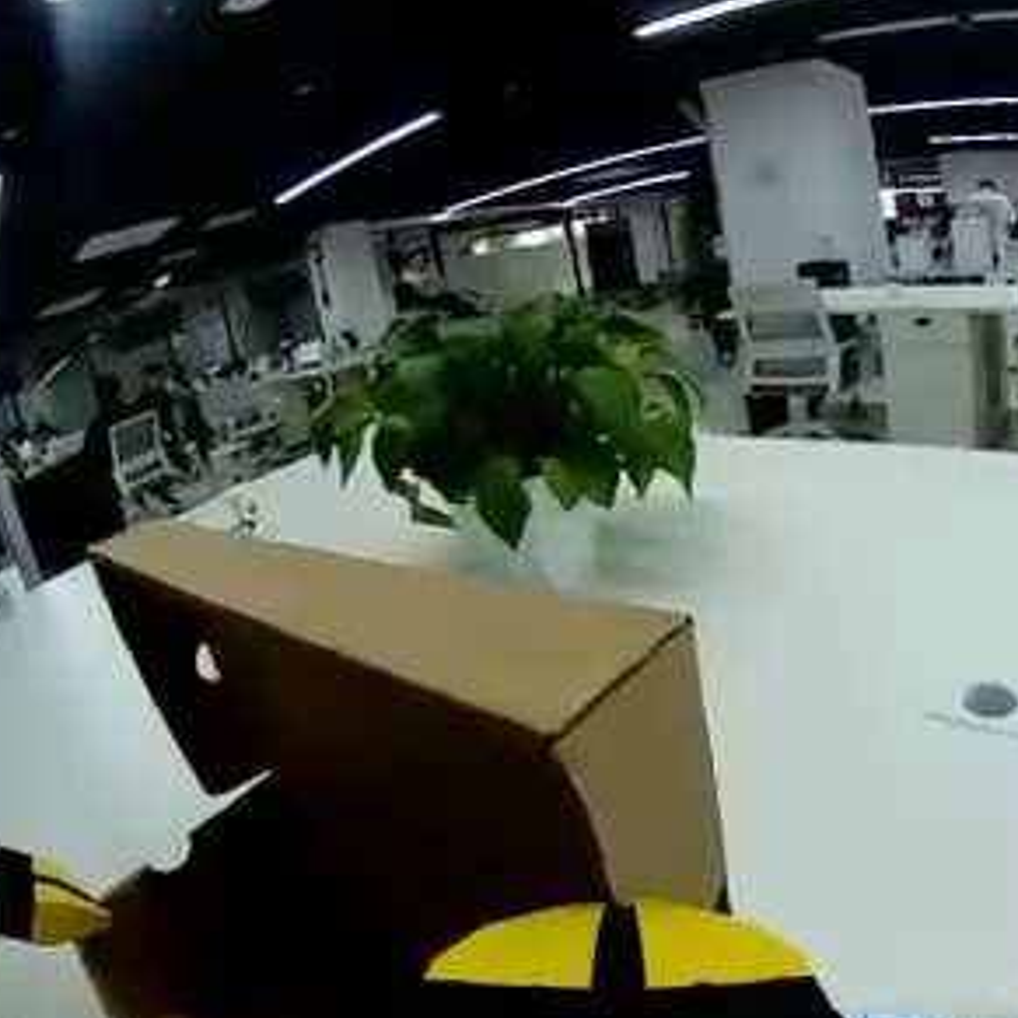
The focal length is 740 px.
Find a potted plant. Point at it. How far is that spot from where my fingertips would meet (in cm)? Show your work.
Where the fingertips would meet: at (679, 883), depth ≈ 12.8 cm
Potted plant: at (502, 421), depth ≈ 62.1 cm
Forward = object depth - fingertip depth = 62.1 - 12.8 = 49.3 cm
Right of the fingertips ≈ -11.2 cm
Down from the fingertips ≈ -19.4 cm
Total distance = sqrt(forward^2 + right^2 + down^2) = sqrt(49.3^2 + (-11.2)^2 + (-19.4)^2) = 54.2 cm
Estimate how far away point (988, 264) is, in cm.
438.2
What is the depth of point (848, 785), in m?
0.420
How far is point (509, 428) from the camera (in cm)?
62.5
